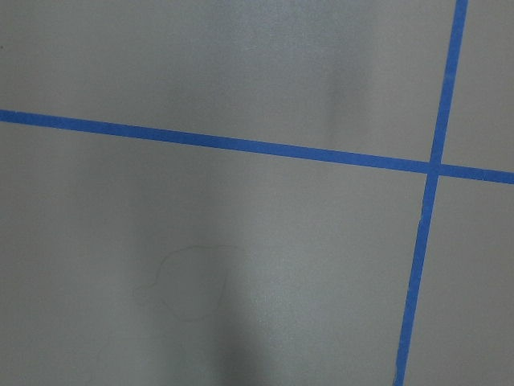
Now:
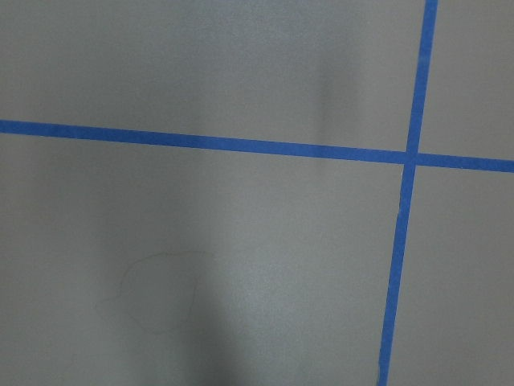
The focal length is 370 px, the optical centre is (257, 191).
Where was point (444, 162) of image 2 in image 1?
[466, 174]
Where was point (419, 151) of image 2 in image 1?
[442, 162]
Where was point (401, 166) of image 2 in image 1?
[425, 175]
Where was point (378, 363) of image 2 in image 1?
[395, 363]
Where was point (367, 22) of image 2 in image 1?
[397, 41]
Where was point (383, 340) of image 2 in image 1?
[401, 341]
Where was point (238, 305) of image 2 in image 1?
[265, 299]
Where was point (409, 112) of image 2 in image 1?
[433, 125]
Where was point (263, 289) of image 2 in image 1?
[288, 285]
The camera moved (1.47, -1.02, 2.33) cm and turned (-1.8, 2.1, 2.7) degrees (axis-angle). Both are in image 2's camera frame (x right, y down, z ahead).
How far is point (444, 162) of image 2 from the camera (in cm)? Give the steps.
Match in image 1: (466, 174)
Lens distortion: small
Corrected for the turn = (466, 174) rotated by (1.8, -2.1, -2.7) degrees = (448, 153)
Shift in y = 153 - 162 = -9 px, too small to triangulate
Depth by eye ≈ 30.6 cm
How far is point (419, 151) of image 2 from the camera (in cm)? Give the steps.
Match in image 1: (442, 162)
Lens distortion: small
Corrected for the turn = (442, 162) rotated by (1.8, -2.1, -2.7) degrees = (424, 143)
Shift in y = 143 - 151 = -8 px, too small to triangulate
Depth by eye ≈ 30.4 cm
